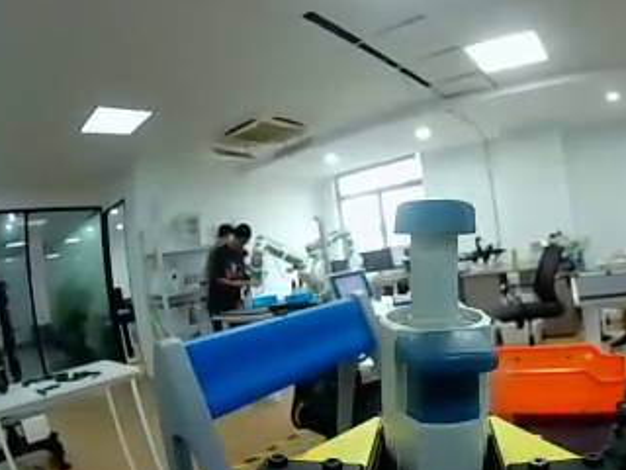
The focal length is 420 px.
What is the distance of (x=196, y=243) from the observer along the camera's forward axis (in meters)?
5.09

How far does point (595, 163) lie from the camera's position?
4332 millimetres

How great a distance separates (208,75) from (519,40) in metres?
2.45

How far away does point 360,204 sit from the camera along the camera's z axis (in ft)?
20.77

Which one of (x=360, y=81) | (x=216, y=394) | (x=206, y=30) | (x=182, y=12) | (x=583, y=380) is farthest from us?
(x=360, y=81)

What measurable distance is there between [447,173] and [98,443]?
17.152 feet

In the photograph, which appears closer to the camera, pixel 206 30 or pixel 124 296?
pixel 206 30

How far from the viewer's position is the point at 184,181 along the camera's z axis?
526.5 centimetres

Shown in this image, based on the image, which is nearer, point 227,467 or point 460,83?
point 227,467

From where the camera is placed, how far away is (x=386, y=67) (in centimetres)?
331.0

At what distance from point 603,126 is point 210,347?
18.466 ft

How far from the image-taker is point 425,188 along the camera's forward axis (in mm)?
5737

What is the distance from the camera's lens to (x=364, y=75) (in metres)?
3.44

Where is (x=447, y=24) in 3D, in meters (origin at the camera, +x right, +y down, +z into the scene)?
(0.857, -1.529, 2.594)

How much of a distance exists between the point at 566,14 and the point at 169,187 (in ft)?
15.33

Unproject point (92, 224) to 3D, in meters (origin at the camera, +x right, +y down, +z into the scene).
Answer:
(-3.342, -0.215, 5.594)

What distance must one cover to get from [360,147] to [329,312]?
504.7 cm

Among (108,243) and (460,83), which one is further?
(108,243)

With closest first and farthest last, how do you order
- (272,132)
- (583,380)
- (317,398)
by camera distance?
(583,380)
(317,398)
(272,132)

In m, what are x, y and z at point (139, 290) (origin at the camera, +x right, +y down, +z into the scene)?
(-2.176, 0.624, 4.796)

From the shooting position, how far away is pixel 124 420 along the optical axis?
311.5cm

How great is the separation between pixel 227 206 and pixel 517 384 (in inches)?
207.69

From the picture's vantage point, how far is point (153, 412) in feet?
10.75
